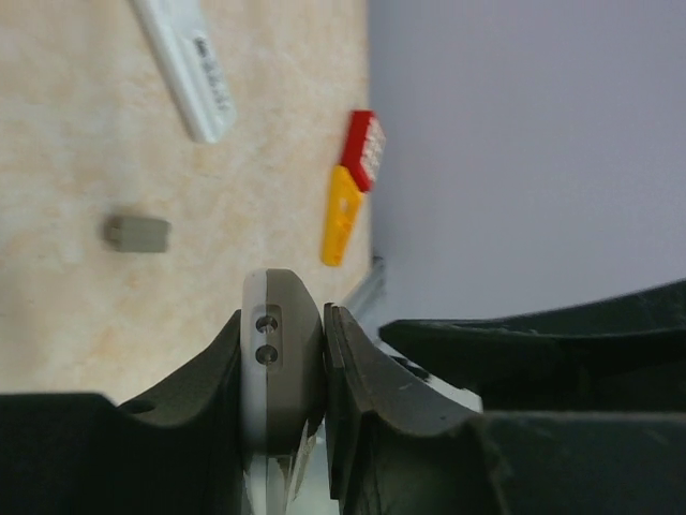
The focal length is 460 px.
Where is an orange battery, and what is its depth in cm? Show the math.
Pixel: (344, 203)
Opposite edges: (336, 265), (349, 173)
Size in pixels = sqrt((349 - 336)^2 + (265 - 173)^2) = 93 px
Real size: about 12.8 cm
Depth = focal length * real size / size in pixels = 460 * 12.8 / 93 = 63.3 cm
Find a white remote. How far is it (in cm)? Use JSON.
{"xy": [174, 21], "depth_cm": 30.8}
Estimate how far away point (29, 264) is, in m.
0.257
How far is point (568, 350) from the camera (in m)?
0.182
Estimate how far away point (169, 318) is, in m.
0.368
